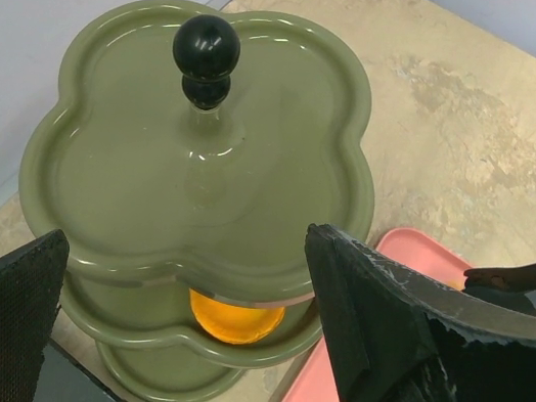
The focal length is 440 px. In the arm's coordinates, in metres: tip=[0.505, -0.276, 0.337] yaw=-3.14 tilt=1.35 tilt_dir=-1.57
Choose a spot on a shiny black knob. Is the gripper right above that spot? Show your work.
Shiny black knob: pixel (206, 48)
Going straight down, the gripper lands at: (197, 284)
Gap right in the picture ≈ 0.002 m
Gap up in the picture ≈ 0.079 m
Picture right, in the arm's axes = (cos(yaw), sin(yaw)) = (cos(-3.14), sin(-3.14)) = (-1.000, -0.002)
Picture up, in the arm's axes = (-sin(yaw), cos(yaw)) = (0.002, -1.000)
Move = gap right × picture right + gap up × picture up = 0.002 × (-1.000, -0.002) + 0.079 × (0.002, -1.000) = (-0.002, -0.079) m
Goal = tip + move = (0.505, -0.276) + (-0.002, -0.079) = (0.503, -0.355) m
Distance to move = √((-0.002)² + (-0.079)²) = 0.079 m
Lined up (within 0.02 m)? 0.079 ≥ 0.02, so no
